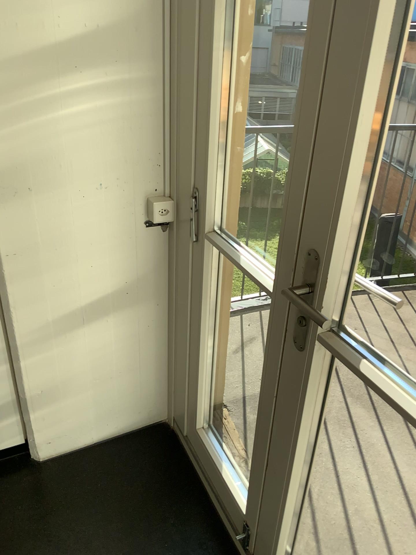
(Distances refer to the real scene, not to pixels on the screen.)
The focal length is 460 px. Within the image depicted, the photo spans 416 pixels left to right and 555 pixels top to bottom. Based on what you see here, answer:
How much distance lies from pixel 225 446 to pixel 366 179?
114 cm

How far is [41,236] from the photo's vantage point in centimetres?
138

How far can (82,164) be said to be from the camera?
134 centimetres

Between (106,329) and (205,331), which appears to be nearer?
(205,331)

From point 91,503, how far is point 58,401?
37 cm

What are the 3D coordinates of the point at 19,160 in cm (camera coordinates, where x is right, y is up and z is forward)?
(-52, 32, 126)

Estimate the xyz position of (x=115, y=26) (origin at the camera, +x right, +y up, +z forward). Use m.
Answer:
(-0.25, 0.66, 1.22)

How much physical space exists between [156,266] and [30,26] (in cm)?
79

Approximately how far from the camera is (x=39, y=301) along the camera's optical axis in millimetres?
1470

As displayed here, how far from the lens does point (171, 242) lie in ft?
5.03

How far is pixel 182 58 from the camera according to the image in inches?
49.2

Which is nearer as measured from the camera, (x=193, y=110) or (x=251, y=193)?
(x=193, y=110)

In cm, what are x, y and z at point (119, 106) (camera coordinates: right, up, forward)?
(-26, 48, 132)

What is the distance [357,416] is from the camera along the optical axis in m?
2.00

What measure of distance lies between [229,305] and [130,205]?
60 centimetres

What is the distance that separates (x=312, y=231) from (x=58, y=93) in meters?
0.80

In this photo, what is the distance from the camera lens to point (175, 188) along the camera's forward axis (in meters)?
1.43

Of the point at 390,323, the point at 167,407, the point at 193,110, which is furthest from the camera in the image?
the point at 390,323

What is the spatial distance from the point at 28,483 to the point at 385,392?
1.41 metres

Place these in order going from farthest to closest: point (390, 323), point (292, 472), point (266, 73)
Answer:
point (390, 323)
point (266, 73)
point (292, 472)

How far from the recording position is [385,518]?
1584 mm

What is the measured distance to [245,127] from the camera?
152cm

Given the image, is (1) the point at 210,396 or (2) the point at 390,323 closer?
(1) the point at 210,396
